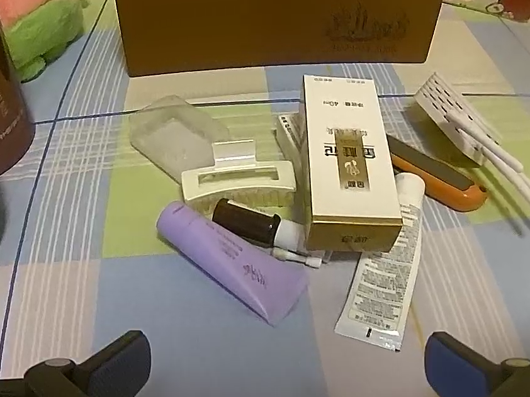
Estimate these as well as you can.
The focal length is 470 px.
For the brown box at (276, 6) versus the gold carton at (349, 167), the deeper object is the brown box.
